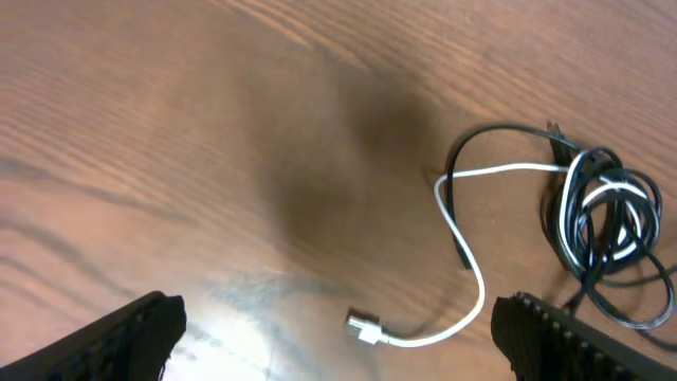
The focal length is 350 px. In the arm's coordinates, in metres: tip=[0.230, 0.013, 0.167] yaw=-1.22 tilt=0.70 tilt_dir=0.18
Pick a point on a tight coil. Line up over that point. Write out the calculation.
Tight coil: at (598, 212)
Going straight down, the gripper lands at: (307, 287)
Error right in the image: about 0.264 m
Error up in the image: about 0.065 m
Image right, in the arm's axes = (cos(yaw), sin(yaw)) = (cos(-1.22), sin(-1.22)) = (0.344, -0.939)
Image up, in the arm's axes = (-sin(yaw), cos(yaw)) = (0.939, 0.344)
Move = error right * image right + error up * image up = 0.264 * (0.344, -0.939) + 0.065 * (0.939, 0.344) = (0.152, -0.226) m
New position = tip + move = (0.230, 0.013) + (0.152, -0.226) = (0.382, -0.213) m
Distance to move = sqrt(0.152^2 + (-0.226)^2) = 0.272 m
Already lined up (within 0.02 m)? 0.272 >= 0.02, so no
